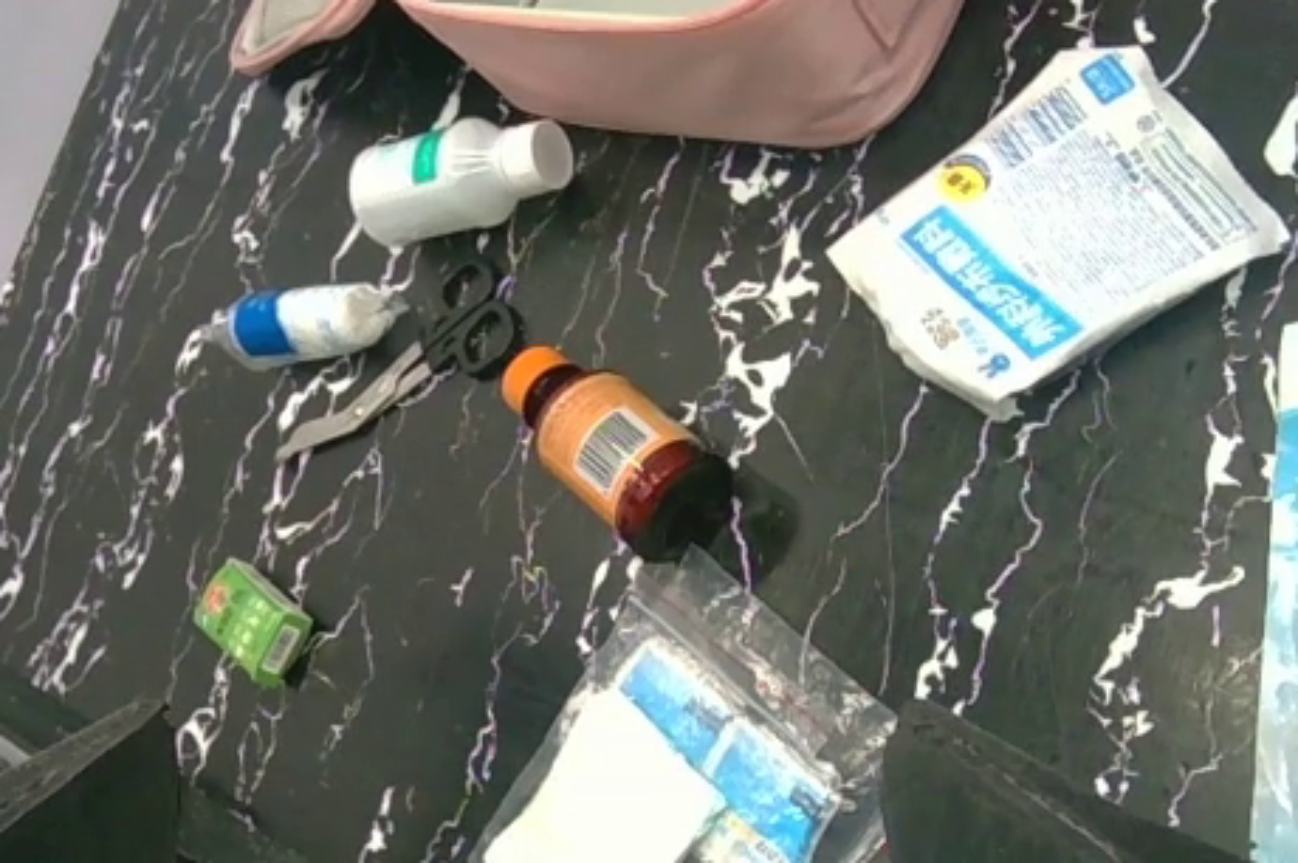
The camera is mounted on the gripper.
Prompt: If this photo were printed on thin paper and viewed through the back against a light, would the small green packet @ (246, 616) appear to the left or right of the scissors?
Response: Right.

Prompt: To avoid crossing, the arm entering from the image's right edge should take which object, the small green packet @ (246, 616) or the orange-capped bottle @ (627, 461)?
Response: The orange-capped bottle.

